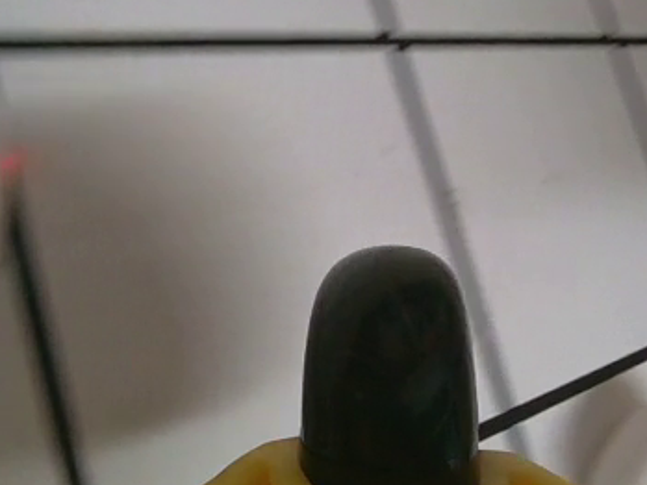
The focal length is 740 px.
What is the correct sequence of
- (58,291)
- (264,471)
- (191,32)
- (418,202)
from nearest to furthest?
(264,471) < (58,291) < (191,32) < (418,202)

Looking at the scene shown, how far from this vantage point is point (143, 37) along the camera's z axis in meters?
0.15

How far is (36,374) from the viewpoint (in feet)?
0.42

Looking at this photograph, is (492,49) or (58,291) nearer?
(58,291)

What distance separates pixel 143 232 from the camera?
14.3cm

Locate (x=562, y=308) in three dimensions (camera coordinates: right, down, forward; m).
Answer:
(0.066, 0.018, 0.198)

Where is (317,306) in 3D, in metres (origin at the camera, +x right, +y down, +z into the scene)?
(-0.001, 0.008, 0.089)

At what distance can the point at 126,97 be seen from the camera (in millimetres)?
148

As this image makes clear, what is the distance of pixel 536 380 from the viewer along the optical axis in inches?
7.33

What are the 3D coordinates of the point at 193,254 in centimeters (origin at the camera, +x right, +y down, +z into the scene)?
(-2.5, 0.2, 14.7)

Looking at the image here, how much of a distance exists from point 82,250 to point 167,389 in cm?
3.0

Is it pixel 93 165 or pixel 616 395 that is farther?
pixel 616 395

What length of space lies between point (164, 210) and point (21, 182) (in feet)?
0.09

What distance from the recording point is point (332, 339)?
0.08 m

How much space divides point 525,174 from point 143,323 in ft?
0.38

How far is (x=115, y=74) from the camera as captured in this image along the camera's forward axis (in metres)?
0.15

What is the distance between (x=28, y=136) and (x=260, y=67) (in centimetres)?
5.4

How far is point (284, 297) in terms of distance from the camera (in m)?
0.15

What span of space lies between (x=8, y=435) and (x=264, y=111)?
83 millimetres

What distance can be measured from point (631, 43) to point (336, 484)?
0.22m

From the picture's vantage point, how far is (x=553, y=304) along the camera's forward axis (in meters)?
0.20

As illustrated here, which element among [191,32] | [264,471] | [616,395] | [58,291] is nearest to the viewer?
[264,471]
